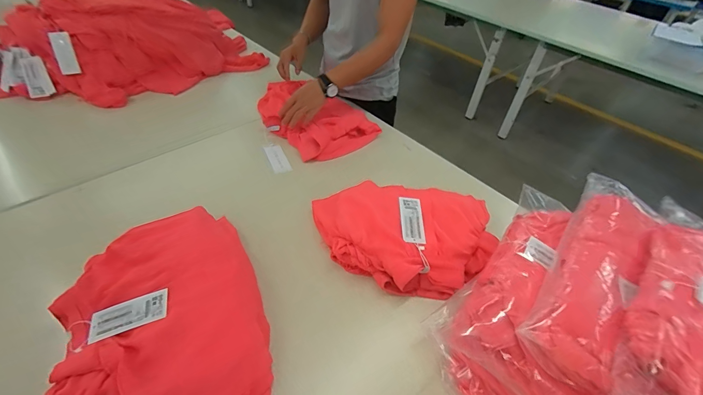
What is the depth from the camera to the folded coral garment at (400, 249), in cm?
74.7
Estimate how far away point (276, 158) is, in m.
0.954
